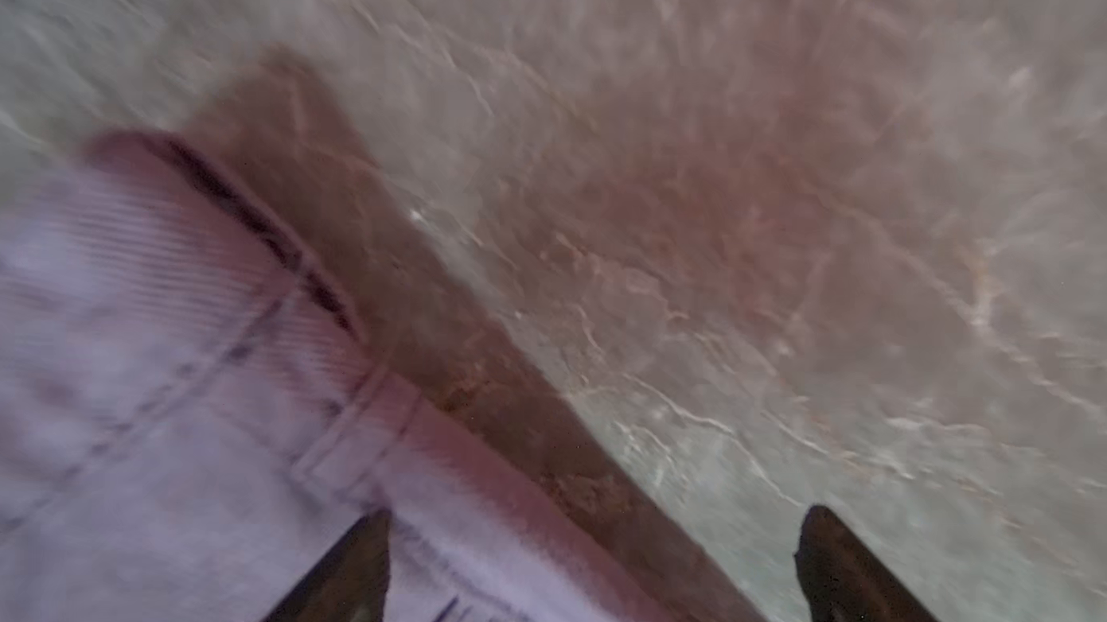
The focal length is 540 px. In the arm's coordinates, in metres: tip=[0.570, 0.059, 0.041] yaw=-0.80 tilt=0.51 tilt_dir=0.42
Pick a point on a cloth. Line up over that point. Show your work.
Cloth: pixel (62, 458)
Spot straight below the gripper: (576, 478)
Error right in the picture ≈ -0.091 m
Error up in the picture ≈ 0.016 m
Picture right, in the arm's axes = (cos(yaw), sin(yaw)) = (cos(-0.80), sin(-0.80)) = (0.697, -0.717)
Picture up, in the arm's axes = (-sin(yaw), cos(yaw)) = (0.717, 0.697)
Move = error right · picture right + error up · picture up = -0.091 · (0.697, -0.717) + 0.016 · (0.717, 0.697) = (-0.052, 0.076) m
New position = tip + move = (0.570, 0.059) + (-0.052, 0.076) = (0.518, 0.135) m
Length of the move = √((-0.052)² + 0.076²) = 0.092 m
Lined up already (within 0.02 m)? 0.092 ≥ 0.02, so no
